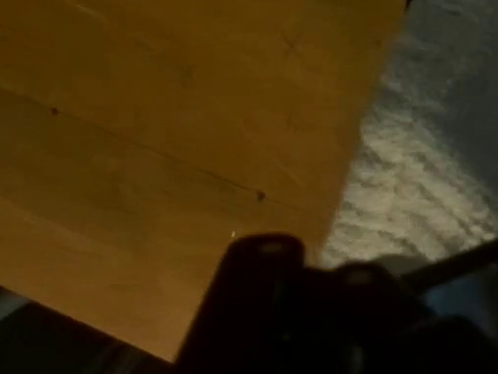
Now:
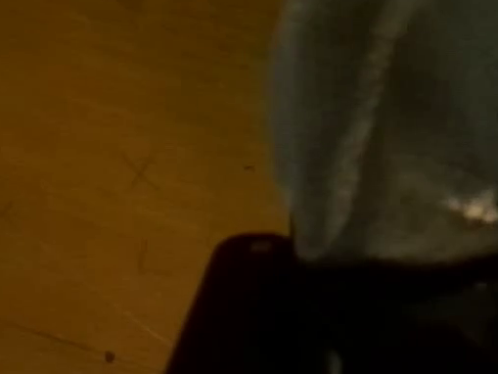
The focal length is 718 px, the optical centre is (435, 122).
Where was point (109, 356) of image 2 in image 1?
[260, 195]
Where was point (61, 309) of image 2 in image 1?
[226, 154]
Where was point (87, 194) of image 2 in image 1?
[251, 60]
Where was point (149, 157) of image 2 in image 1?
[299, 31]
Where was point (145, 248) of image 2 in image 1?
[292, 106]
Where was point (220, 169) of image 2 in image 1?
[354, 43]
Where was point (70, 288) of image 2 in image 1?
[234, 137]
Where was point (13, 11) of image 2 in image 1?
out of view
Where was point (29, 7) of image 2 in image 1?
out of view
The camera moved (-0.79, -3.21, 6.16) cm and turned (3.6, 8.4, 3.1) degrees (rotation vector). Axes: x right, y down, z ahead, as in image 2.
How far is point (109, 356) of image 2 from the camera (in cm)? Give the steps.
Match in image 1: (260, 195)
Lens distortion: small
Corrected for the turn = (260, 195) rotated by (-3.6, -8.4, -3.1) degrees = (147, 259)
Parallax in y = 259 − 356 = -97 px
Pixels from centre = 259 − 122 = 137 px
Depth = (focal length × move down − pixels from centre × move ahead) ÷ parallax = (718 × (-3.21) − 137 × 6.16) ÷ (-97) = (-2304.78 − 843.92) ÷ (-97) = -3148.7 ÷ (-97) = 32.5 cm
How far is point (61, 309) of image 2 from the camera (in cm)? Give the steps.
Match in image 1: (226, 154)
Lens distortion: small
Corrected for the turn = (226, 154) rotated by (-3.6, -8.4, -3.1) degrees = (108, 217)
Parallax in y = 217 − 309 = -92 px
Pixels from centre = 217 − 122 = 95 px
Depth = (focal length × move down − pixels from centre × move ahead) ÷ parallax = (718 × (-3.21) − 95 × 6.16) ÷ (-92) = (-2304.78 − 585.2) ÷ (-92) = -2889.98 ÷ (-92) = 31.4 cm
